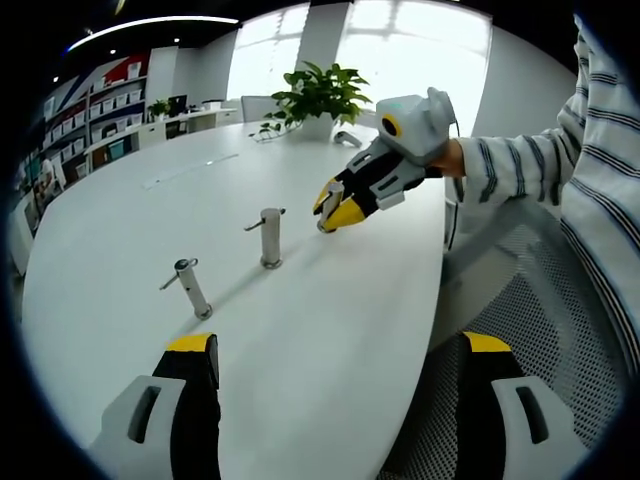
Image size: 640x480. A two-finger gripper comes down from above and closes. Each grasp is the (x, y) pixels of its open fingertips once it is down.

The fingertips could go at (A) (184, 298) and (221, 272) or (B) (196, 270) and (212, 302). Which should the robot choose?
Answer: B

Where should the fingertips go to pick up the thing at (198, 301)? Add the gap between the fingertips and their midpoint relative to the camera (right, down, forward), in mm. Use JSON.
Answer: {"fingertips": [[161, 296], [218, 291]], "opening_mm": 56, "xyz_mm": [-119, 40, 140]}

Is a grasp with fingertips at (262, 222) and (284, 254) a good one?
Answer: Yes

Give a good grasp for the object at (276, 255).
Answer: [[247, 234], [292, 244]]

